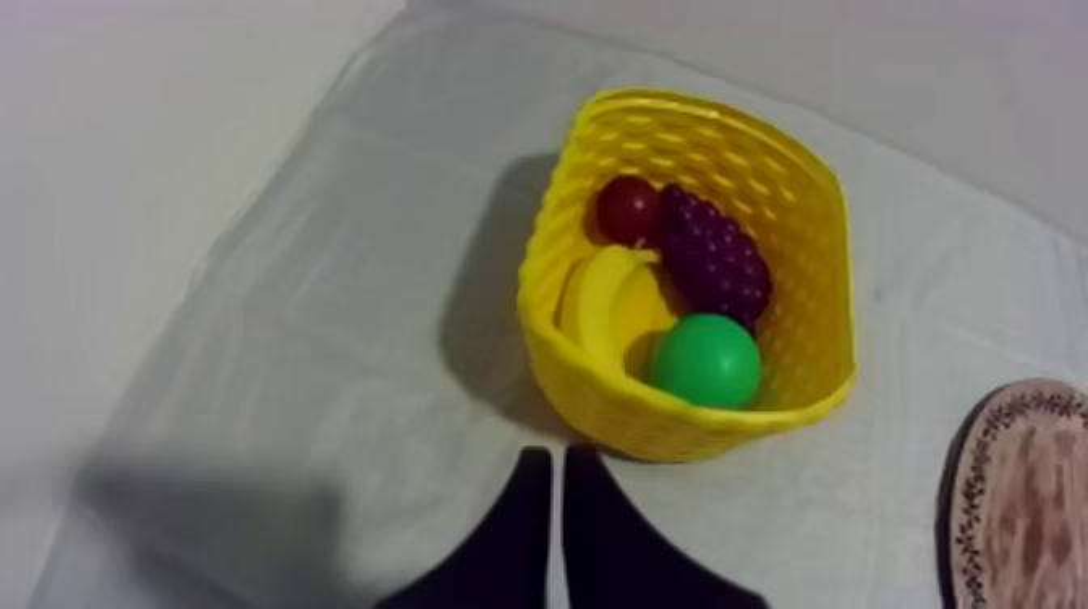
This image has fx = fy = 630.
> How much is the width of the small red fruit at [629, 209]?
~47 mm.
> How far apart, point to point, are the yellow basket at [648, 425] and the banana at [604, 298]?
~123 mm.
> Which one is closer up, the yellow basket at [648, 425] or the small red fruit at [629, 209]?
The yellow basket.
